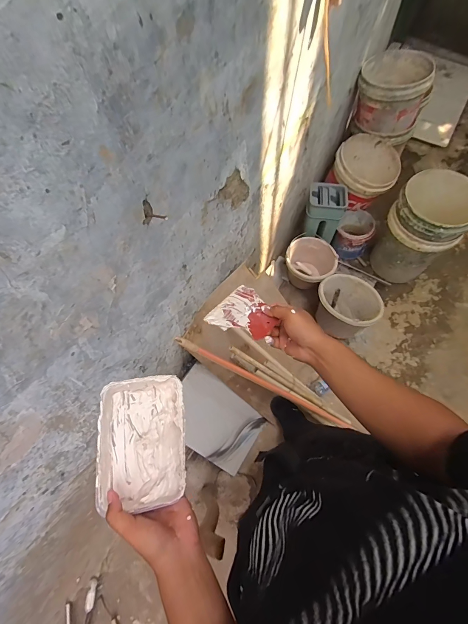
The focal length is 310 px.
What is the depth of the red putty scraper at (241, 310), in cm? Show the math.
Edges: (209, 312), (272, 339)
True size ≈ 12.4 cm
Apparent size = sqrt((272 - 209)^2 + (339 - 312)^2) = 69 px
Distance from the camera = focal length * true size / apparent size = 310 * 12.4 / 69 = 55.7 cm
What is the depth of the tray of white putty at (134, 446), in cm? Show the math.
Edges: (136, 378), (140, 514)
True size ≈ 19.3 cm
Apparent size = sqrt((140 - 136)^2 + (514 - 378)^2) = 136 px
Distance from the camera = focal length * true size / apparent size = 310 * 19.3 / 136 = 44.0 cm
